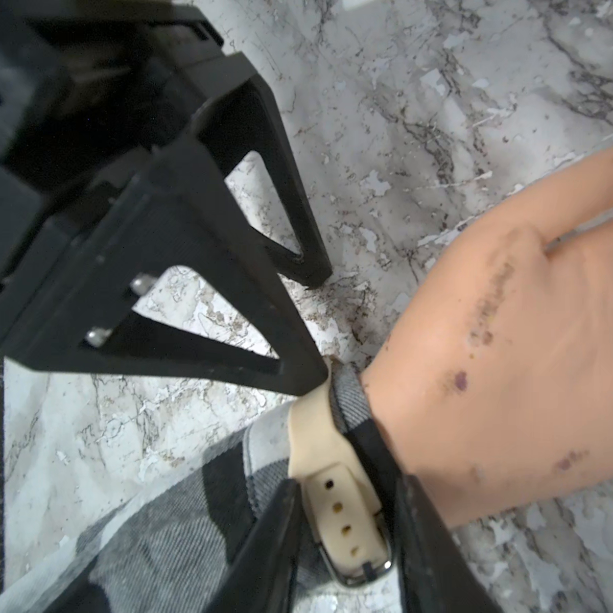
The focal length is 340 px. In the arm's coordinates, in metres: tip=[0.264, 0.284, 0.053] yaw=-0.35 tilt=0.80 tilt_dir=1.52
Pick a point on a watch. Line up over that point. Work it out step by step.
Watch: pixel (335, 510)
Going straight down, the gripper lands at: (341, 500)
Offset right in the picture ~ -0.002 m
Offset up in the picture ~ -0.002 m
Picture right, in the arm's axes = (cos(yaw), sin(yaw)) = (cos(-0.35), sin(-0.35)) = (0.939, -0.343)
Picture up, in the arm's axes = (-sin(yaw), cos(yaw)) = (0.343, 0.939)
Move = offset right * picture right + offset up * picture up = -0.002 * (0.939, -0.343) + (-0.002) * (0.343, 0.939) = (-0.003, -0.001) m
Goal = tip + move = (0.264, 0.284) + (-0.003, -0.001) = (0.261, 0.283) m
Distance to move = sqrt((-0.003)**2 + (-0.001)**2) = 0.003 m
Lined up before the move (within 0.02 m)? 0.003 < 0.02, so yes
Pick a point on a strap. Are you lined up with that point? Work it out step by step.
Strap: pixel (313, 424)
Going straight down, the gripper lands at: (341, 500)
Offset right in the picture ~ -0.008 m
Offset up in the picture ~ 0.018 m
Picture right, in the arm's axes = (cos(yaw), sin(yaw)) = (cos(-0.35), sin(-0.35)) = (0.939, -0.343)
Picture up, in the arm's axes = (-sin(yaw), cos(yaw)) = (0.343, 0.939)
Move = offset right * picture right + offset up * picture up = -0.008 * (0.939, -0.343) + 0.018 * (0.343, 0.939) = (-0.001, 0.020) m
Goal = tip + move = (0.264, 0.284) + (-0.001, 0.020) = (0.263, 0.304) m
Distance to move = sqrt((-0.001)**2 + 0.020**2) = 0.02002 m
Lined up (within 0.02 m)? 0.02002 >= 0.02, so no
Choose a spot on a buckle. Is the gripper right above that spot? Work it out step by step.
Buckle: pixel (369, 570)
Going straight down, the gripper lands at: (341, 500)
Offset right in the picture ~ 0.007 m
Offset up in the picture ~ -0.016 m
Picture right, in the arm's axes = (cos(yaw), sin(yaw)) = (cos(-0.35), sin(-0.35)) = (0.939, -0.343)
Picture up, in the arm's axes = (-sin(yaw), cos(yaw)) = (0.343, 0.939)
Move = offset right * picture right + offset up * picture up = 0.007 * (0.939, -0.343) + (-0.016) * (0.343, 0.939) = (0.001, -0.017) m
Goal = tip + move = (0.264, 0.284) + (0.001, -0.017) = (0.265, 0.267) m
Distance to move = sqrt(0.001**2 + (-0.017)**2) = 0.017 m
Lined up (within 0.02 m)? 0.017 < 0.02, so yes
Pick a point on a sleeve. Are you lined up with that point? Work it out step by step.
Sleeve: pixel (165, 531)
Going straight down, the gripper lands at: (341, 500)
Offset right in the picture ~ -0.053 m
Offset up in the picture ~ -0.010 m
Picture right, in the arm's axes = (cos(yaw), sin(yaw)) = (cos(-0.35), sin(-0.35)) = (0.939, -0.343)
Picture up, in the arm's axes = (-sin(yaw), cos(yaw)) = (0.343, 0.939)
Move = offset right * picture right + offset up * picture up = -0.053 * (0.939, -0.343) + (-0.010) * (0.343, 0.939) = (-0.053, 0.009) m
Goal = tip + move = (0.264, 0.284) + (-0.053, 0.009) = (0.211, 0.293) m
Distance to move = sqrt((-0.053)**2 + 0.009**2) = 0.054 m
Lined up (within 0.02 m)? 0.054 >= 0.02, so no
